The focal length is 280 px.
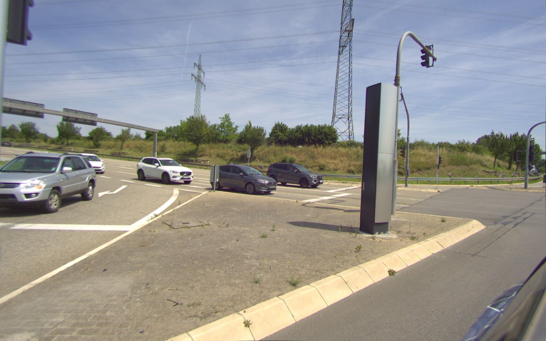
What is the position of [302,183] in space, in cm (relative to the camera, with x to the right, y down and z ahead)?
(233, 113, 2002)

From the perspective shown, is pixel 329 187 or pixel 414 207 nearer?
pixel 414 207

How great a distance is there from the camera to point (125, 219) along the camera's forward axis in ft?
24.5

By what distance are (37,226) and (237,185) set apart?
918 centimetres

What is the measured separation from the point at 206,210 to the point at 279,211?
83.0 inches

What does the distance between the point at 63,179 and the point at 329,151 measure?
3805cm

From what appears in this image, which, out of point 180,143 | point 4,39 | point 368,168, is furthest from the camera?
point 180,143

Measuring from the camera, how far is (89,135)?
76.0m

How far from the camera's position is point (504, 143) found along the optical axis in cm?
4242

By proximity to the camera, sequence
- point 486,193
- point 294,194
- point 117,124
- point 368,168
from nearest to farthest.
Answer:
point 368,168 → point 294,194 → point 486,193 → point 117,124

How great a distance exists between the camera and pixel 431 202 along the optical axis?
1330 cm

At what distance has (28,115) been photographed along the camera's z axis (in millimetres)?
40181

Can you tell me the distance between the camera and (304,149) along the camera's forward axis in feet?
149

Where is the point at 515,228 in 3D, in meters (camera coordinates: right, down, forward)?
(6.40, 1.52, 7.35)

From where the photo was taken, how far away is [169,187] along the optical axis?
1598 cm

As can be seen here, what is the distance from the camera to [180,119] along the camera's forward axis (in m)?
62.6

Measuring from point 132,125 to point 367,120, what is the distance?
53.9 m

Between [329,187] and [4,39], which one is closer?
[4,39]

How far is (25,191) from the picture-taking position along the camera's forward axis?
7439 millimetres

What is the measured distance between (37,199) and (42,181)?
1.63 ft

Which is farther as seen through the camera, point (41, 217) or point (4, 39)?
point (41, 217)

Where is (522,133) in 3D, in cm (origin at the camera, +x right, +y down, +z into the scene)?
(4522, -580, 5043)

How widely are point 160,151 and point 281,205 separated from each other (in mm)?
53941
